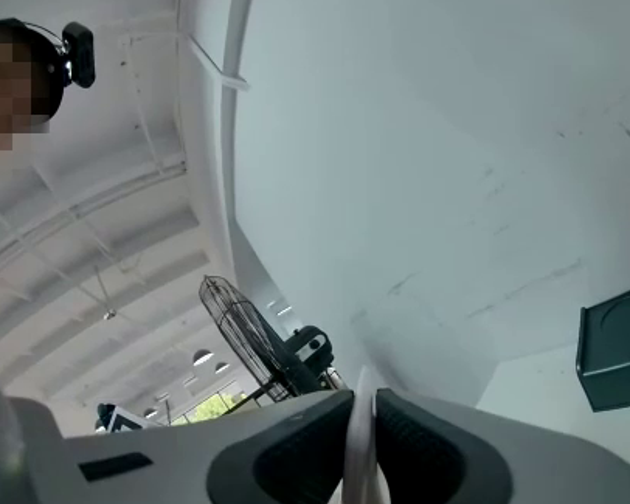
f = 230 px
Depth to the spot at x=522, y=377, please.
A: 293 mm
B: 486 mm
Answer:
A
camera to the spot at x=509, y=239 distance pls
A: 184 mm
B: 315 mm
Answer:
B
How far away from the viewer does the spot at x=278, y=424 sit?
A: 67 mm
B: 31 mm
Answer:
A
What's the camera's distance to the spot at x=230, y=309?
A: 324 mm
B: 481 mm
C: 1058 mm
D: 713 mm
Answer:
B
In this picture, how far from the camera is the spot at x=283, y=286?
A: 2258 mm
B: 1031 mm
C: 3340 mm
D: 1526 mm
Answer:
D
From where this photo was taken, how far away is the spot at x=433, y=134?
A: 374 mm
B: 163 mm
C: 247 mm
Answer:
A
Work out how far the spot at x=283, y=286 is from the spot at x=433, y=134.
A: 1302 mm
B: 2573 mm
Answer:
A
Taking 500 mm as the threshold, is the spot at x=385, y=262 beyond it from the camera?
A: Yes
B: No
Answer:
A
